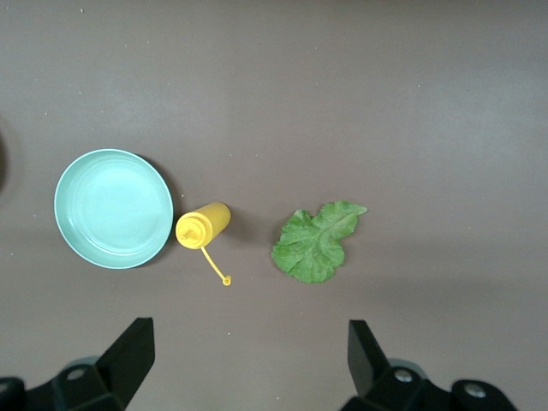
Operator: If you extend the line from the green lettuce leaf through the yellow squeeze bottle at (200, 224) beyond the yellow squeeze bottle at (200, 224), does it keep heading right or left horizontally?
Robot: left
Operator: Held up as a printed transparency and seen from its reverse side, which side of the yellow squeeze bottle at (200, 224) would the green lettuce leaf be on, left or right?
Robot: left
